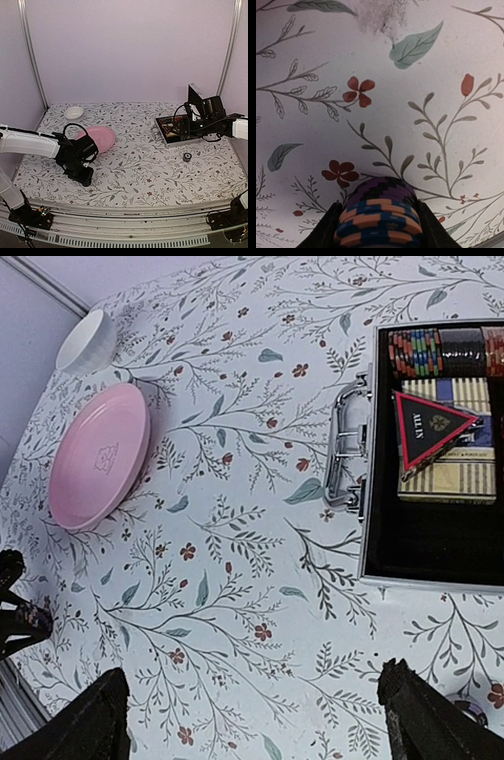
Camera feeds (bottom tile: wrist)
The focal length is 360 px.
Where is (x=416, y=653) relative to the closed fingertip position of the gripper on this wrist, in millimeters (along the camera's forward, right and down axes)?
(111, 107, 44)

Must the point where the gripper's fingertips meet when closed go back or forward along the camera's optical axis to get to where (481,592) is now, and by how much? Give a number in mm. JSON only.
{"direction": "forward", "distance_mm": 78}

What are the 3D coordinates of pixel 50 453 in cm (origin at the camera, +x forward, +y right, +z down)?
(53.4, -33.9, -9.3)

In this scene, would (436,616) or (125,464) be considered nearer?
(436,616)

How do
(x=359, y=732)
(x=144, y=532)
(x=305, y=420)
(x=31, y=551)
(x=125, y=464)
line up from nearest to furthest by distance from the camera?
1. (x=359, y=732)
2. (x=305, y=420)
3. (x=144, y=532)
4. (x=125, y=464)
5. (x=31, y=551)

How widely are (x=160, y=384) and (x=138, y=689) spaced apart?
0.35 m

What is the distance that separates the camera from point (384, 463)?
21.8 centimetres

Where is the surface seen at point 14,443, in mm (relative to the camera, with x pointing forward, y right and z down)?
(682, -540, -146)

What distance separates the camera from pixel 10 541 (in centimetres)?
53.3

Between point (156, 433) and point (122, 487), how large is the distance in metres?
0.08

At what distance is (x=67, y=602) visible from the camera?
397 millimetres

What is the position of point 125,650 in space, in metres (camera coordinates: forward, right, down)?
(0.326, -0.127, 0.143)

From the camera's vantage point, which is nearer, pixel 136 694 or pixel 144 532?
pixel 136 694

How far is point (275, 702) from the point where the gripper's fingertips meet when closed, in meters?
0.17

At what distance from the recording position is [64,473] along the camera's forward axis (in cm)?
46.2

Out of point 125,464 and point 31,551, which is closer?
point 125,464

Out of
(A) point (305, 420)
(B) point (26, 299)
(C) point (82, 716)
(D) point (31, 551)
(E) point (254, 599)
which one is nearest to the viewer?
(C) point (82, 716)

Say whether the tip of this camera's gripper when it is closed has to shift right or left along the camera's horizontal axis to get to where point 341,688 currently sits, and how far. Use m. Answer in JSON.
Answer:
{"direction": "right", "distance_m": 0.061}

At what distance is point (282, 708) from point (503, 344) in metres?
0.31

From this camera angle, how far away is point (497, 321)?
0.660 ft

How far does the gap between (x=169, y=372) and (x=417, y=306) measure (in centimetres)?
30.0

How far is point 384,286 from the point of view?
30.3cm

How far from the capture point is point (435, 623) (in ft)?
0.67

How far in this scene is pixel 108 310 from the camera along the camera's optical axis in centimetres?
61.9

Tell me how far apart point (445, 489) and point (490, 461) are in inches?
1.43

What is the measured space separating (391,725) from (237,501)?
243 mm

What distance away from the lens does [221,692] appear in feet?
0.87
